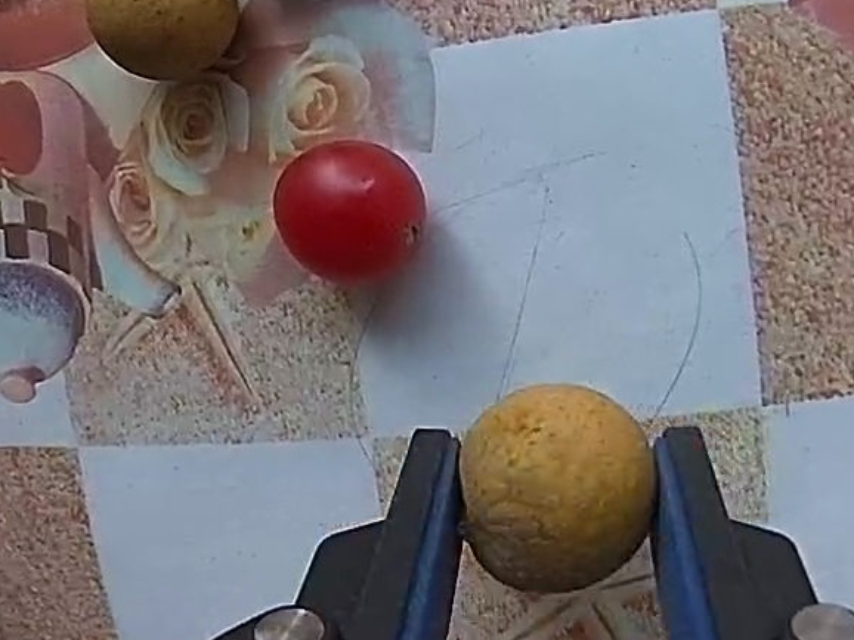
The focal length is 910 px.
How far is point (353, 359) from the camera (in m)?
0.15
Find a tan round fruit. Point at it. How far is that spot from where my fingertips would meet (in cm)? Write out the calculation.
Where the fingertips would meet: pixel (558, 481), depth ≈ 12.9 cm
Tan round fruit: pixel (556, 487), depth ≈ 10.4 cm
Forward = object depth − fingertip depth = 10.4 − 12.9 = -2.5 cm
Right of the fingertips ≈ 0.0 cm
Down from the fingertips ≈ -0.6 cm
Straight-line distance = √(forward² + right² + down²) = √((-2.5)² + 0.0² + (-0.6)²) = 2.6 cm
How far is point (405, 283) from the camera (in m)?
0.15
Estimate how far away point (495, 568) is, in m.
0.11
